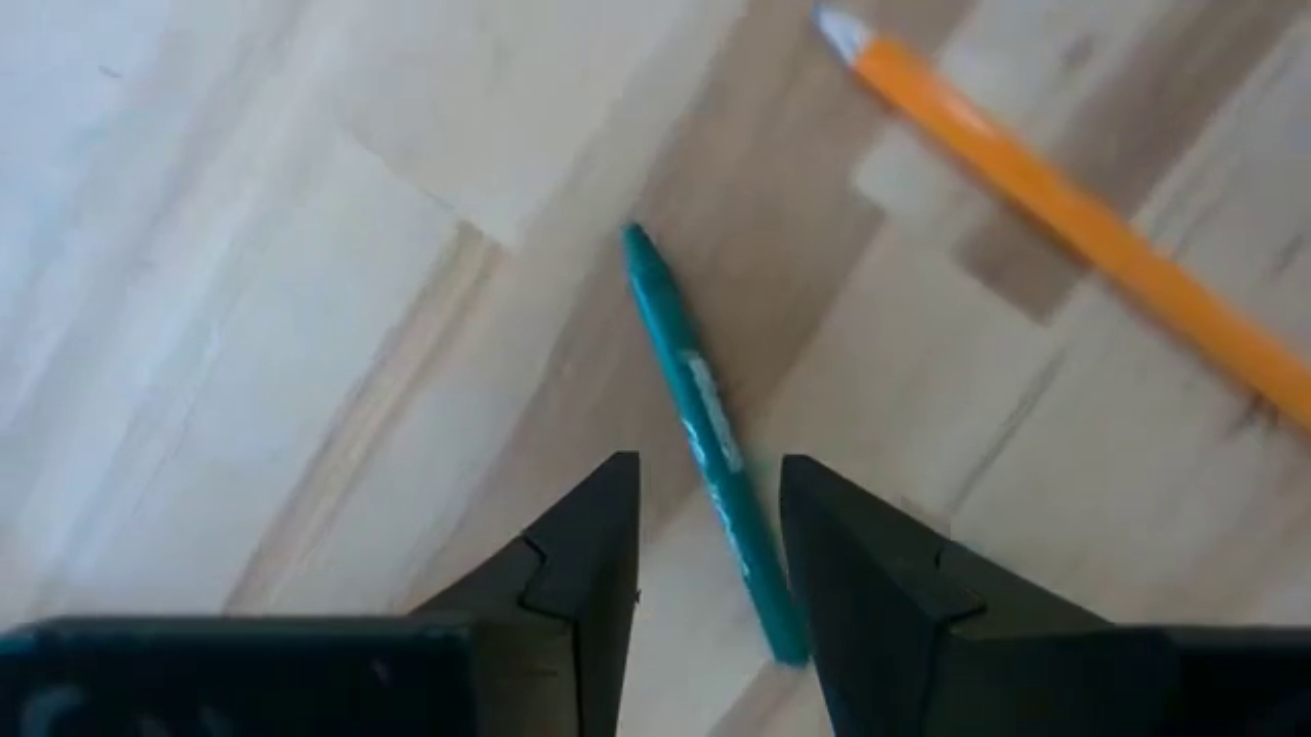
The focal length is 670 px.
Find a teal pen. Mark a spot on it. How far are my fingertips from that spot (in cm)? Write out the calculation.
Where the fingertips would meet: pixel (722, 491), depth ≈ 11.0 cm
Teal pen: pixel (705, 435), depth ≈ 12.5 cm
Forward = object depth − fingertip depth = 12.5 − 11.0 = 1.5 cm
Right of the fingertips ≈ -0.2 cm
Down from the fingertips ≈ -0.8 cm
Total distance = √(forward² + right² + down²) = √(1.5² + (-0.2)² + (-0.8)²) = 1.7 cm
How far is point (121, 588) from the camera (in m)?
0.147
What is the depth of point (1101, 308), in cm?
11.6
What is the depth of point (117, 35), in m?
0.137
